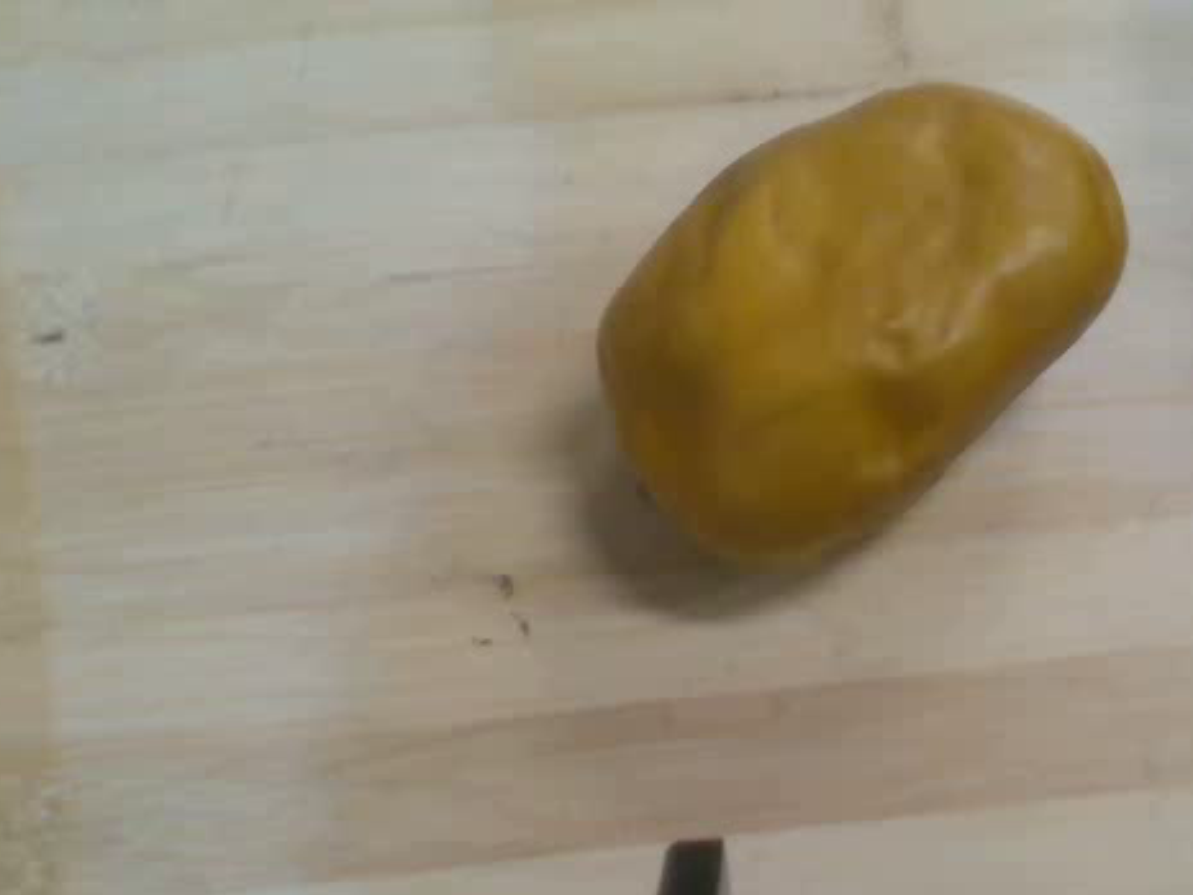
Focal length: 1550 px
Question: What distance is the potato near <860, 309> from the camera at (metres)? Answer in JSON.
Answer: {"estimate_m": 0.231}

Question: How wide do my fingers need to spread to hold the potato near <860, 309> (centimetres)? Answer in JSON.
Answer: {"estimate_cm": 5.8}

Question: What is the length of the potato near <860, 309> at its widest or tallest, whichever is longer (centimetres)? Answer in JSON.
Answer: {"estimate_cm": 8.7}

